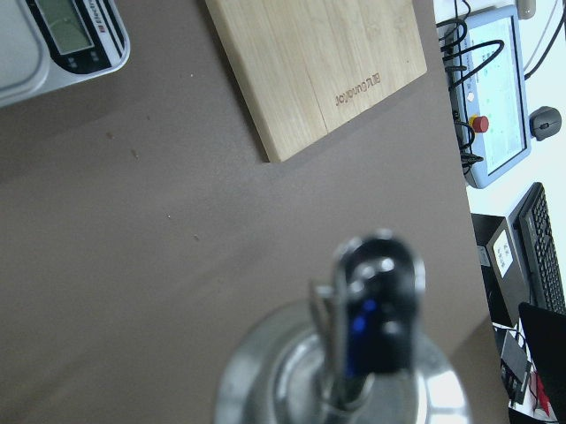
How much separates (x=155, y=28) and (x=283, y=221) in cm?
19.5

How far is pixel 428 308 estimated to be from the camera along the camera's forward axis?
556 mm

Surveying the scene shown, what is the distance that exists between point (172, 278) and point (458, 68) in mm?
574

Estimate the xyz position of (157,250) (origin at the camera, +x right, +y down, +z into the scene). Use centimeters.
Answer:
(-9.9, 3.1, 32.0)

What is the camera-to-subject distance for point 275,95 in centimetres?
35.2

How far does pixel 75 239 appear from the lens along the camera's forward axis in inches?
11.15

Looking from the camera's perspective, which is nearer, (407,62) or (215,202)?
(215,202)

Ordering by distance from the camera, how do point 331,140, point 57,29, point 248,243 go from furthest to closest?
1. point 331,140
2. point 248,243
3. point 57,29

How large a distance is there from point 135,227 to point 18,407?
0.141m

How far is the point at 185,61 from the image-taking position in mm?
318

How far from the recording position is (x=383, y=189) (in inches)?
18.74

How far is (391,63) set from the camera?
0.437 meters

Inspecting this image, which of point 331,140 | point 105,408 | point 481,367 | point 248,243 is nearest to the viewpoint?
point 105,408

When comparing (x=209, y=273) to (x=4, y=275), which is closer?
(x=4, y=275)

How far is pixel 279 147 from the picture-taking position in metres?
0.360

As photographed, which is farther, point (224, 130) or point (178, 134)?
point (224, 130)

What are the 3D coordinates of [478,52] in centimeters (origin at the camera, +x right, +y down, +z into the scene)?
(33.7, -27.4, 70.6)

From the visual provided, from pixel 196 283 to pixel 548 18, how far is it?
98.9 cm

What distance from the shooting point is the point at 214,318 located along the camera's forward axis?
356 millimetres

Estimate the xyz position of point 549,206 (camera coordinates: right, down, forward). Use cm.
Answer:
(64.1, -1.1, 98.5)

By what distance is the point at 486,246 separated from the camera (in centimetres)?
71.8

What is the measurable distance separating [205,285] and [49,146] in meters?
0.159

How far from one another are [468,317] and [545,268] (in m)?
0.494
